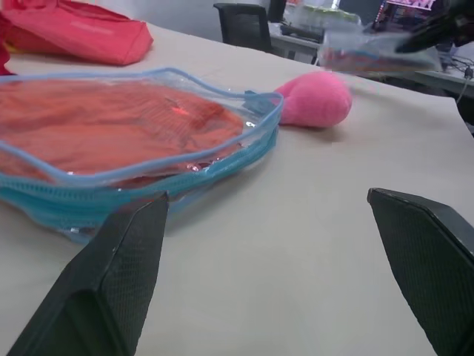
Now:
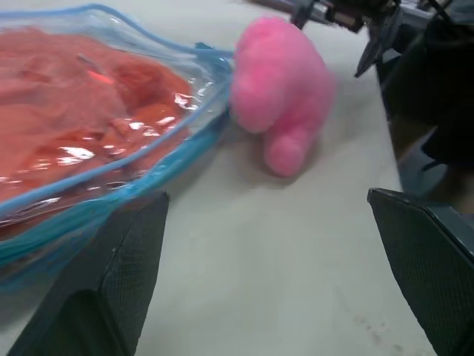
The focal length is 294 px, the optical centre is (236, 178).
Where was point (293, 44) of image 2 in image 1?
moved
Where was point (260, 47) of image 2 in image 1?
moved
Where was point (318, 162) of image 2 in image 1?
hidden
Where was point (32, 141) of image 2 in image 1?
moved
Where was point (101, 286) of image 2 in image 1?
on the gripper
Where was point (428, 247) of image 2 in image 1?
on the gripper
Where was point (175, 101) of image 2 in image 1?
moved
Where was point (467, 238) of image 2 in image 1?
on the gripper
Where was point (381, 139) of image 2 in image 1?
out of view
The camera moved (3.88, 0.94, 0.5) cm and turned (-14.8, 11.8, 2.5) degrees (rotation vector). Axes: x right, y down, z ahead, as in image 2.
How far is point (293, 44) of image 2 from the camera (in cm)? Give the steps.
Match in image 1: it moved, so can't triangulate
Depth ≈ 18.8 cm
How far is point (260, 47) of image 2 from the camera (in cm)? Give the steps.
Match in image 1: it moved, so can't triangulate
Depth ≈ 18.2 cm
